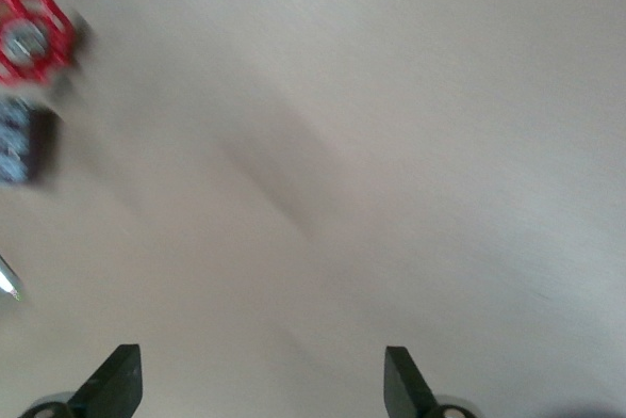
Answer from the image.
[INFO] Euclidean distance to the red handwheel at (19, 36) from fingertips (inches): 7.7
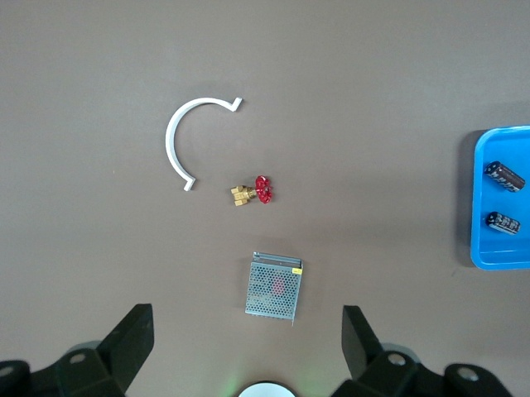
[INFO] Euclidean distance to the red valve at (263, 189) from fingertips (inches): 16.7
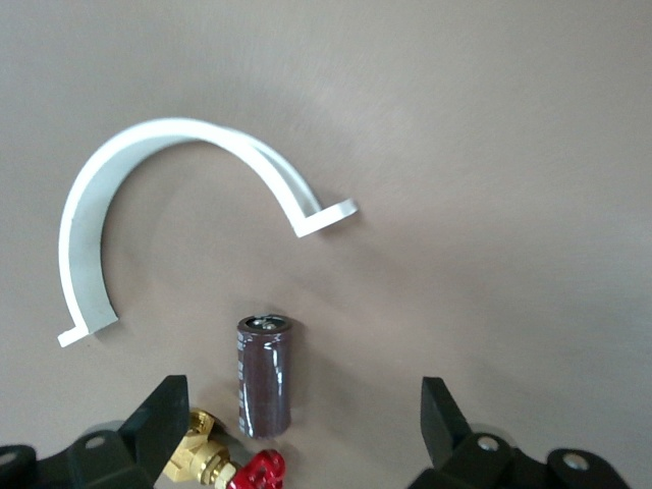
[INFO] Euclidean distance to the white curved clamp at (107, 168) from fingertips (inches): 6.6
